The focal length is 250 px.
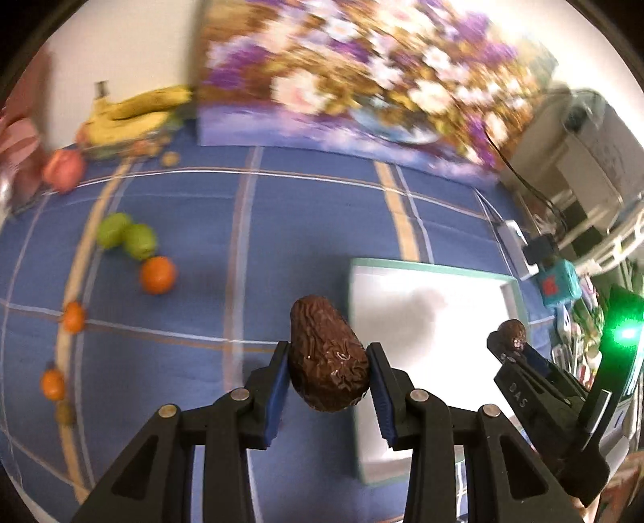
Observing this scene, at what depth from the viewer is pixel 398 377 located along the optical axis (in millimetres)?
88

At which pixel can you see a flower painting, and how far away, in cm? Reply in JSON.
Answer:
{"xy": [362, 80], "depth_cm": 26.8}

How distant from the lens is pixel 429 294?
0.963ft

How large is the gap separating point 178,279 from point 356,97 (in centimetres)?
34.3

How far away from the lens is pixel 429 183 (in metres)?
0.40

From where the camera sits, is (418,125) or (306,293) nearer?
(306,293)

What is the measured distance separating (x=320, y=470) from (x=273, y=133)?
440 mm

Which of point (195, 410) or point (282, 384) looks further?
point (282, 384)

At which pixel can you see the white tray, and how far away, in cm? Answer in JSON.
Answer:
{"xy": [426, 289], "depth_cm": 29.5}

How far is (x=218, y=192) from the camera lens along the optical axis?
28.4 centimetres

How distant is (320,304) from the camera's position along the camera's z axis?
0.12 meters

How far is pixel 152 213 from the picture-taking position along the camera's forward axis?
251 millimetres

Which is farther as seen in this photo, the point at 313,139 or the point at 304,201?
the point at 313,139

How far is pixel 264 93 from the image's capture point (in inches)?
10.62

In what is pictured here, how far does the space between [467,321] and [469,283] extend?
2.38 inches

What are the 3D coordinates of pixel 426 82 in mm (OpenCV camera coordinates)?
(156, -309, 264)

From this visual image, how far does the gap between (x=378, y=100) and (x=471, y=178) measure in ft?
0.86

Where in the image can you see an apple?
(64, 171)

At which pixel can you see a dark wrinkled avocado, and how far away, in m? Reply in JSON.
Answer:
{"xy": [328, 358], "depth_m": 0.100}

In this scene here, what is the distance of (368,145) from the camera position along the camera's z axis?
0.36 metres

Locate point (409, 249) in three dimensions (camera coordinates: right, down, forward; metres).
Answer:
(0.109, -0.043, 0.311)
